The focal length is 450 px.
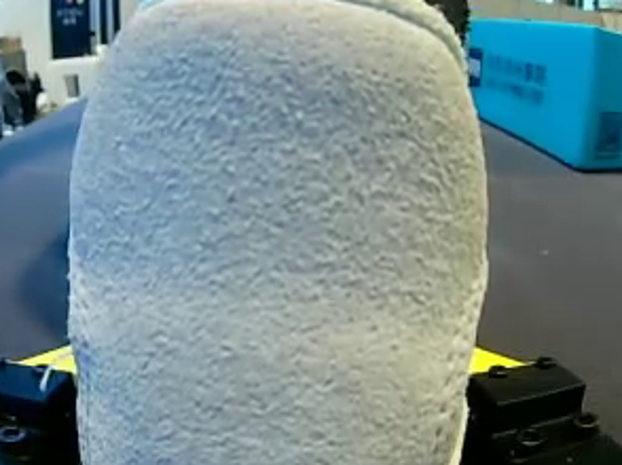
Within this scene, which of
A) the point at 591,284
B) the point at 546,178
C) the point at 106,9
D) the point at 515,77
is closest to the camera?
the point at 591,284

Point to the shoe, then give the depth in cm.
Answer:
(273,248), 5.2 cm

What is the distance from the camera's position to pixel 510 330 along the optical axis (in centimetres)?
18.1

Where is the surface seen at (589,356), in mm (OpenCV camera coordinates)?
(120, 57, 160)

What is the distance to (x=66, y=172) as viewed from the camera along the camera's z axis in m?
0.352

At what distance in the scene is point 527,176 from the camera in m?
0.367

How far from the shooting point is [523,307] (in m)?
0.196

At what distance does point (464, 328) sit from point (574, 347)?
14.8cm

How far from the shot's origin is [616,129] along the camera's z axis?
0.364 meters

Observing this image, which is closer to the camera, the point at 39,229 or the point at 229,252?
the point at 229,252

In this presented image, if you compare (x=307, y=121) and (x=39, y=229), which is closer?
(x=307, y=121)

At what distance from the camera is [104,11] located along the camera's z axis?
3521 mm

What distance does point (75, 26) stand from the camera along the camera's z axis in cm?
352.4

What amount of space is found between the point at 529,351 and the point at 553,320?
2.9 cm

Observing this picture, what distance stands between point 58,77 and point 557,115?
176.39 inches

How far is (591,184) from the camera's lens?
34.6 centimetres

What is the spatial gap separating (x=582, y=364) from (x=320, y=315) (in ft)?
0.527

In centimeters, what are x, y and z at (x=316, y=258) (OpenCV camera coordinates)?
(0.1, 0.3, 5.3)
